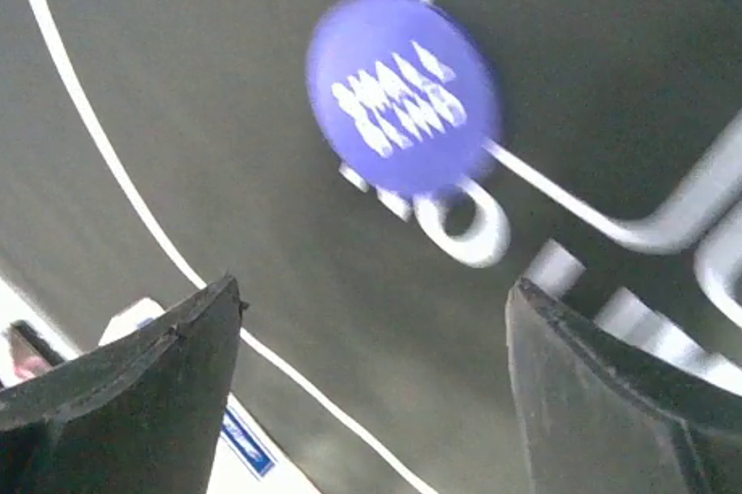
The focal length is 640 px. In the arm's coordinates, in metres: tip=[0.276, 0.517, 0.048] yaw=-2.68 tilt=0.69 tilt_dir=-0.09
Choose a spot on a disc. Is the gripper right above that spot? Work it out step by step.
Disc: at (404, 94)
Where the gripper would land: (416, 254)
Offset right in the picture ≈ -0.002 m
Offset up in the picture ≈ 0.043 m
Picture right, in the arm's axes = (cos(yaw), sin(yaw)) = (cos(-2.68), sin(-2.68)) = (-0.895, -0.445)
Picture up, in the arm's axes = (-sin(yaw), cos(yaw)) = (0.445, -0.895)
Move = offset right * picture right + offset up * picture up = -0.002 * (-0.895, -0.445) + 0.043 * (0.445, -0.895) = (0.021, -0.038) m
Target = tip + move = (0.276, 0.517) + (0.021, -0.038) = (0.297, 0.479) m
Distance to move = sqrt(0.021^2 + (-0.038)^2) = 0.043 m
Lined up (within 0.02 m)? 0.043 >= 0.02, so no
